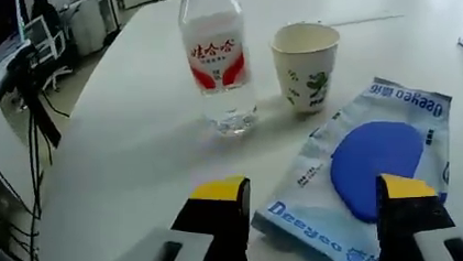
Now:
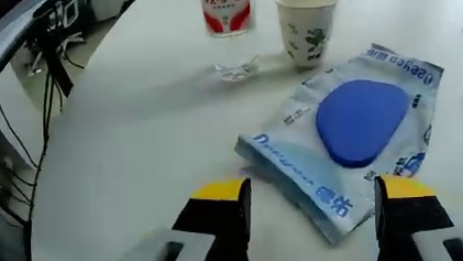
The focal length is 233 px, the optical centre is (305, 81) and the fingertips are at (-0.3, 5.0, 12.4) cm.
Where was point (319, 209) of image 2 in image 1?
out of view
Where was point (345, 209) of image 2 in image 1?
out of view
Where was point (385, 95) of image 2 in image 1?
[397, 135]
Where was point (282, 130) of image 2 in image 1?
[297, 194]
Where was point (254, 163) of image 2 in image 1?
[275, 236]
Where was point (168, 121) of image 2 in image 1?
[168, 187]
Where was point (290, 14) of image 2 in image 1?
[289, 60]
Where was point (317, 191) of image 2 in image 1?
[347, 255]
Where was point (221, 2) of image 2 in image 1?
[210, 55]
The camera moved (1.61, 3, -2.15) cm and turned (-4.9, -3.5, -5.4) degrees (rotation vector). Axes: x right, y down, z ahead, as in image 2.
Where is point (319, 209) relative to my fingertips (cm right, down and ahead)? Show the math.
Match in image 1: out of view, so can't triangulate
Depth by eye ≈ 13.8 cm
Right of the camera ≈ 0.9 cm
Down from the camera ≈ 8.5 cm
From the fingertips = (right, down, depth) - fingertips = (0.9, 8.5, 13.8) - (-0.3, 5.0, 12.4) = (1.2, 3.5, 1.4) cm
Between the fingers? no
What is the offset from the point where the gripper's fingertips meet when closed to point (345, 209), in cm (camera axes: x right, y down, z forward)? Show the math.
Match in image 1: out of view, so can't triangulate
Depth by eye ≈ 14.2 cm
Right of the camera ≈ 2.8 cm
Down from the camera ≈ 8.9 cm
From the fingertips = (right, down, depth) - fingertips = (2.8, 8.9, 14.2) - (-0.3, 5.0, 12.4) = (3.1, 3.9, 1.8) cm
Between the fingers? no
